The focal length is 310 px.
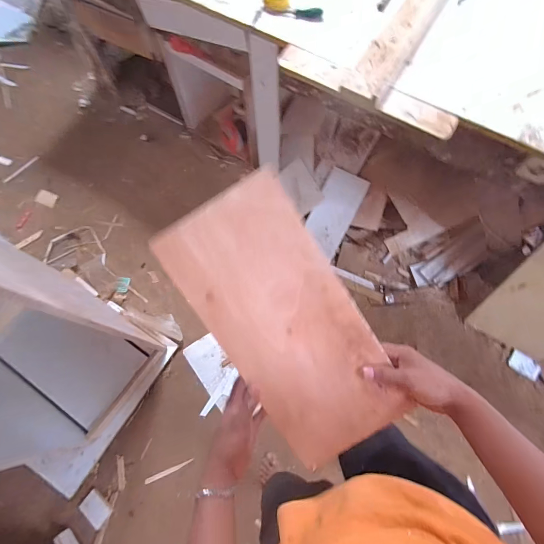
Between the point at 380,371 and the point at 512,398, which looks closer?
the point at 380,371

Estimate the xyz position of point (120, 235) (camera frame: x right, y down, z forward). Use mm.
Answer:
(-741, -176, 1554)

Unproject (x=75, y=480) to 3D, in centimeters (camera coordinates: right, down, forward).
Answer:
(-72.1, 76.9, 117.7)

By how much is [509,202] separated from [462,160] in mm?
243

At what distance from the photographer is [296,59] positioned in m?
0.849

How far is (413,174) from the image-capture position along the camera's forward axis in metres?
1.331

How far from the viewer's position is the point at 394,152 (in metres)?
1.333

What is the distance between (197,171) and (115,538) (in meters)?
1.595

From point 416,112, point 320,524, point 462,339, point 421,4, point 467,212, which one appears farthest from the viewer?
point 462,339

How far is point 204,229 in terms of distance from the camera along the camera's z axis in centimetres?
42.8

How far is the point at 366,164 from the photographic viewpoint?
1.391 m

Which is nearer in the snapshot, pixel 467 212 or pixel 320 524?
pixel 320 524

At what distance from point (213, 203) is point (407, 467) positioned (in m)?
0.540

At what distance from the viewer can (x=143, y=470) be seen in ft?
3.967

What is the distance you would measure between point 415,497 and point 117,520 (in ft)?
4.028

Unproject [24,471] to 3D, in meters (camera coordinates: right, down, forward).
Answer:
(-0.918, 0.743, 1.197)

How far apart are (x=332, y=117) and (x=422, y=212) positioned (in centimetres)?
60.3

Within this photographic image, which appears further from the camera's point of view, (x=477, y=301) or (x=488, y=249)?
(x=477, y=301)

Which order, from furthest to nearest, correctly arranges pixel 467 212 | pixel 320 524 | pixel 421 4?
pixel 467 212 > pixel 421 4 > pixel 320 524

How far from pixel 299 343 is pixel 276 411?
0.114 meters

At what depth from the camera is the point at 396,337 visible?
1.394 meters

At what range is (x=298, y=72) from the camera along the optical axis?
0.825 metres

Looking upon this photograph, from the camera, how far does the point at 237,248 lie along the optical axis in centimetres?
43.3
